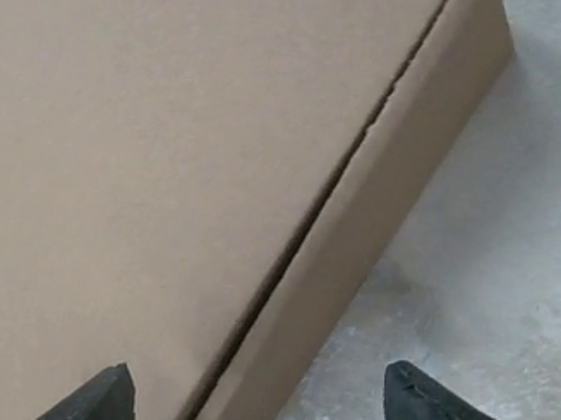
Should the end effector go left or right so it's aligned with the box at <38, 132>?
Relative to my fingers, the box at <38, 132> is on my left.
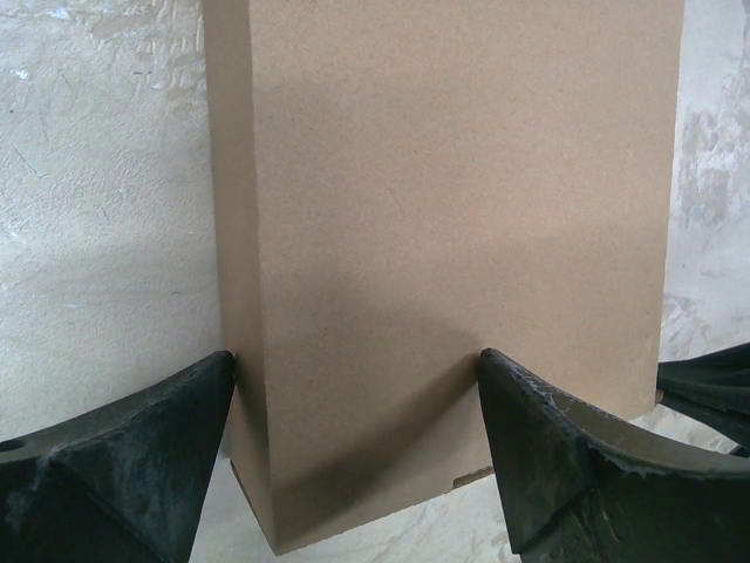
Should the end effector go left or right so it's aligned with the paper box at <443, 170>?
Relative to my fingers, the paper box at <443, 170> is on my right.
